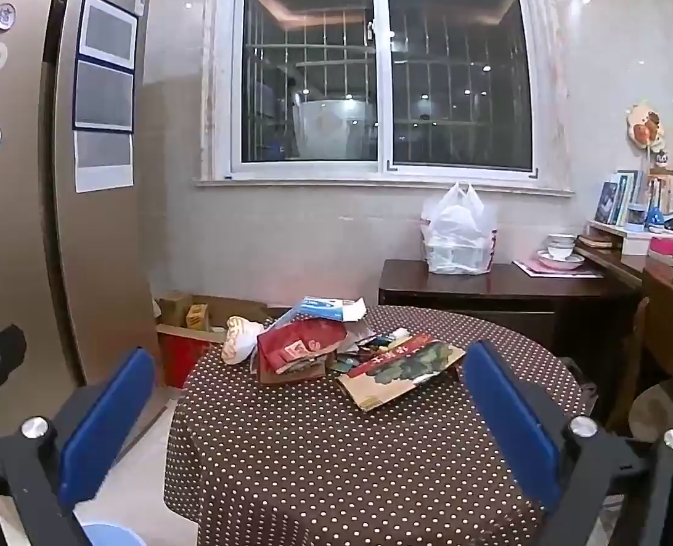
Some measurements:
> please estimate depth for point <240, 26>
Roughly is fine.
It's roughly 1.49 meters from the lens.
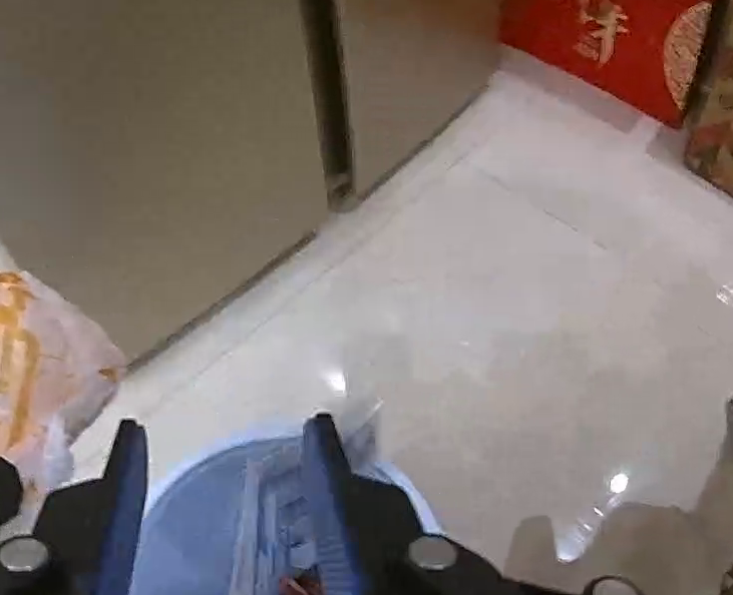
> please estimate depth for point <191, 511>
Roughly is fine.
It's roughly 0.48 meters from the lens.
